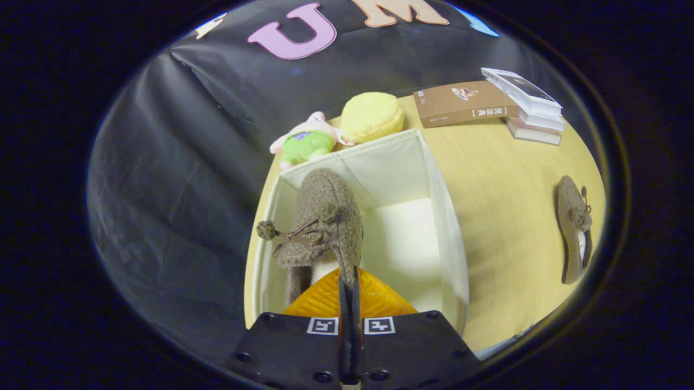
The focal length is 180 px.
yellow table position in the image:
<499, 179>
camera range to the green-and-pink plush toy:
41.7 cm
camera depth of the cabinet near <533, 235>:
Not in this picture
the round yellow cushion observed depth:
33.7 cm
